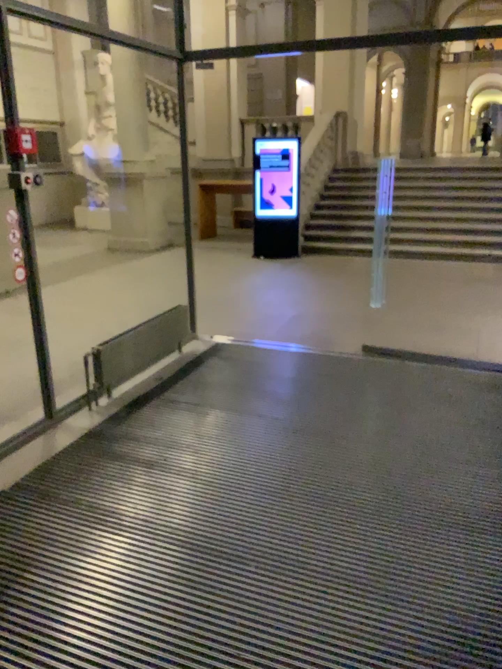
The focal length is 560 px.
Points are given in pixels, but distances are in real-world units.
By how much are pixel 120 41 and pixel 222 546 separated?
3193mm

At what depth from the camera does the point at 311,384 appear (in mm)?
3990

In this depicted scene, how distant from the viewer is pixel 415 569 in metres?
2.21

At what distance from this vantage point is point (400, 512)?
257 centimetres

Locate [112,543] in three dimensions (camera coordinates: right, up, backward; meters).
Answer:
(-0.58, -0.92, -2.37)

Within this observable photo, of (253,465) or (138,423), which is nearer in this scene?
(253,465)

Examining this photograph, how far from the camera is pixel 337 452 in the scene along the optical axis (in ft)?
10.1

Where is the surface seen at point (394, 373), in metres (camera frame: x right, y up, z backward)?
(1.07, -0.35, -4.16)

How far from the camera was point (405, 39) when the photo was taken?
3.81 m

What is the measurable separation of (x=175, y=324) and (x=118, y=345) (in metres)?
0.81

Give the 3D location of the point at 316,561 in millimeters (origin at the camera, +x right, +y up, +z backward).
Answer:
(268, -946, -2260)

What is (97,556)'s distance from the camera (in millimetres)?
2295

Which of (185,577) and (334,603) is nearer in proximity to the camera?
(334,603)

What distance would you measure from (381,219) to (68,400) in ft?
8.84

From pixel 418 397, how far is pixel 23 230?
2.67 metres

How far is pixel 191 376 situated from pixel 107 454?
3.84ft

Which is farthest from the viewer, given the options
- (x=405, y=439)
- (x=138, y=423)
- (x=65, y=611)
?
(x=138, y=423)

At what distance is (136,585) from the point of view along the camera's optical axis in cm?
214

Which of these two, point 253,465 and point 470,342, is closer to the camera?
point 253,465

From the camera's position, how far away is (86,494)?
2.72m

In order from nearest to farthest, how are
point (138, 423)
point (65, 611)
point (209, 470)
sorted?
point (65, 611) < point (209, 470) < point (138, 423)

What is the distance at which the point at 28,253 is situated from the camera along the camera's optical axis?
10.3ft

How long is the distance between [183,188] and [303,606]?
360cm
